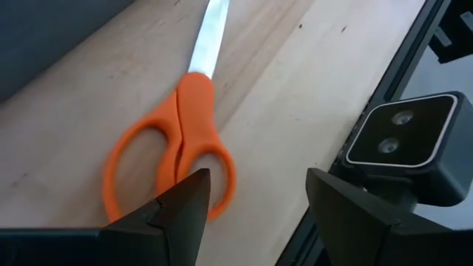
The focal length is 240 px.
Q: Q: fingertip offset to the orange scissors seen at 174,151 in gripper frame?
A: 0.039 m left, 0.012 m up and 0.001 m forward to get there.
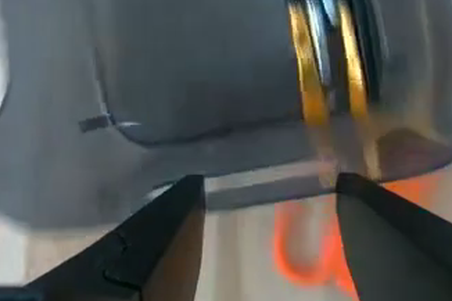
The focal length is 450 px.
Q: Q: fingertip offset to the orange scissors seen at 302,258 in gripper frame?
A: 0.018 m right, 0.066 m down and 0.059 m forward to get there.
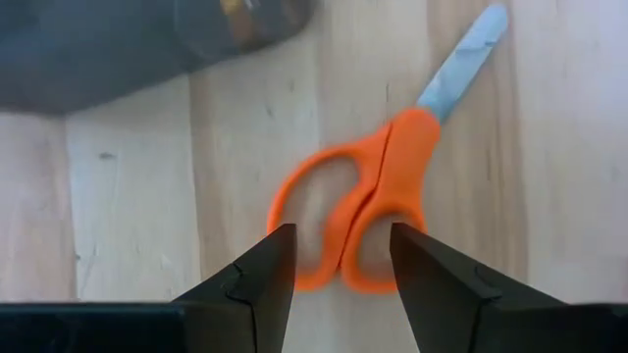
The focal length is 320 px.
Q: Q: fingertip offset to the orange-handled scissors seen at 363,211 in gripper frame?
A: 0.006 m right, 0.007 m up and 0.004 m forward to get there.
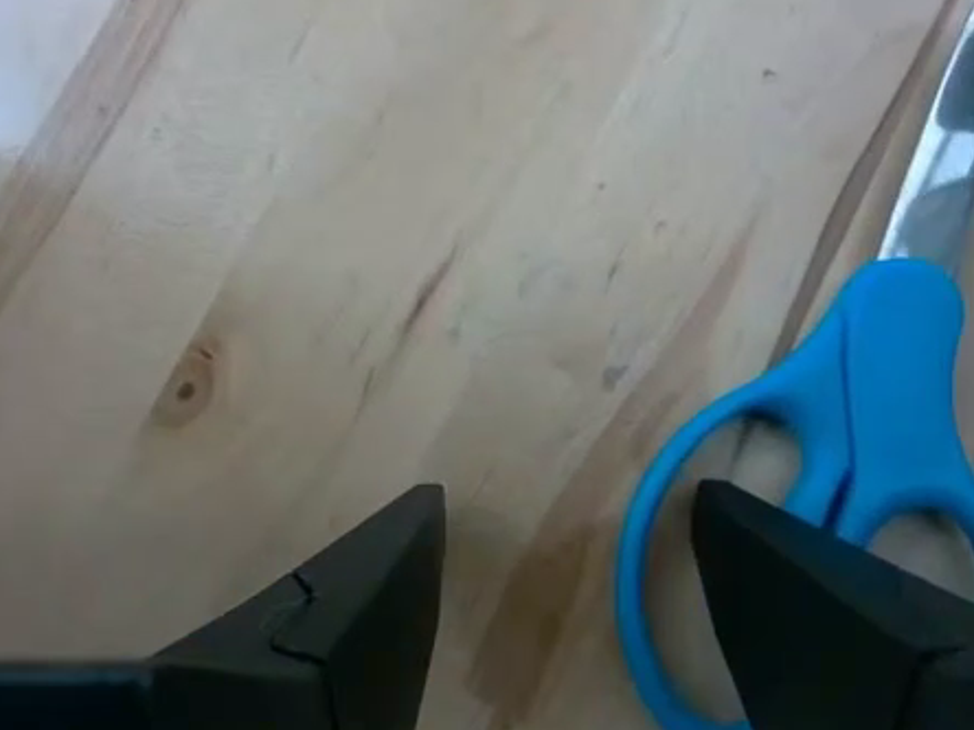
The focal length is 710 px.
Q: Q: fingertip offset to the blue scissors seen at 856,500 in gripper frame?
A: 0.041 m right, 0.004 m up and 0.005 m back to get there.
